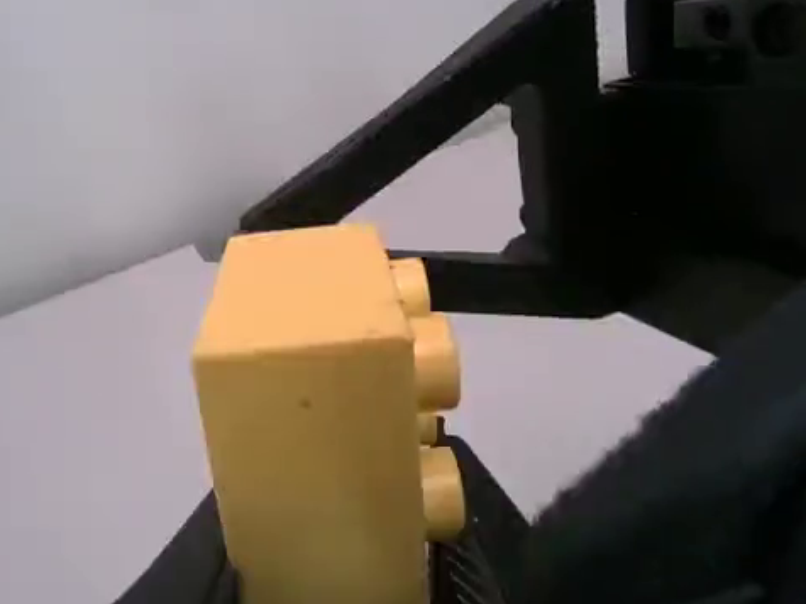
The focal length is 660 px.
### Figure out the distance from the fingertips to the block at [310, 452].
0.039 meters.

